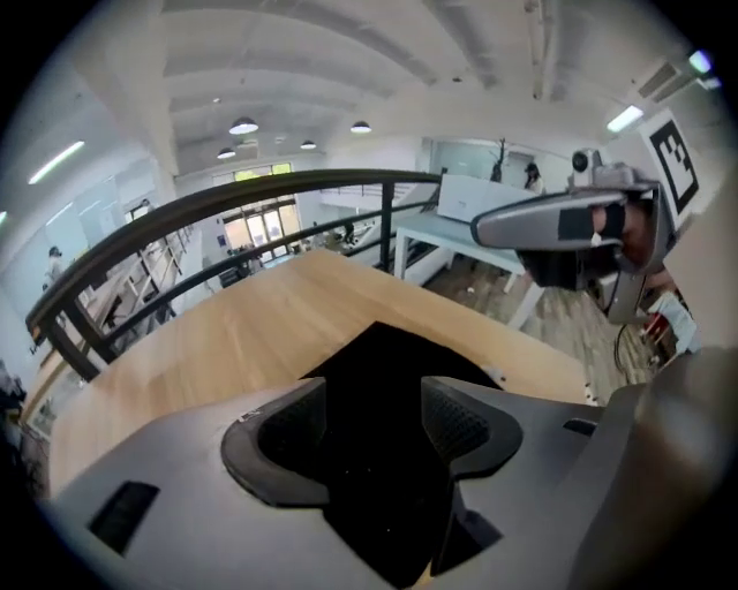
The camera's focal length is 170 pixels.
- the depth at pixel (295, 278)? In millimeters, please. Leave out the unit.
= 440
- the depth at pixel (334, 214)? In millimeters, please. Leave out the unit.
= 7222
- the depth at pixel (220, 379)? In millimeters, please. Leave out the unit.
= 209
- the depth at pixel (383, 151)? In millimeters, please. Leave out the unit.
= 4896
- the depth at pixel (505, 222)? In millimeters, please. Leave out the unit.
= 91
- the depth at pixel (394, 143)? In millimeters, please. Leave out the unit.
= 4579
